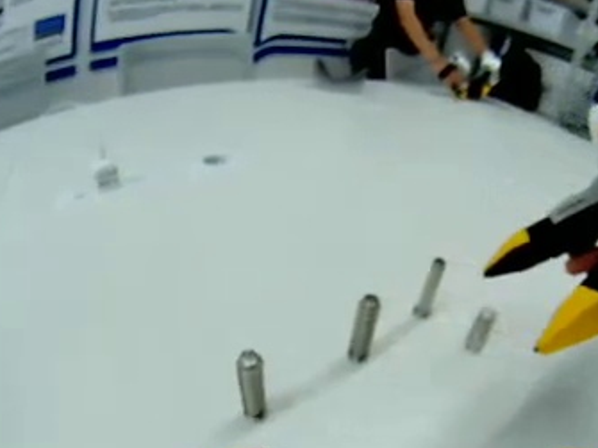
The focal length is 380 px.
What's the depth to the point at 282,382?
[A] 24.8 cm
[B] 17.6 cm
[A]
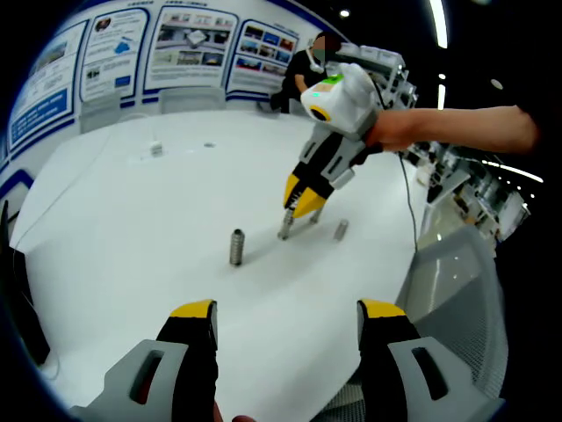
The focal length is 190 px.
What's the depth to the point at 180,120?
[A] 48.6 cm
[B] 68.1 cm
[B]
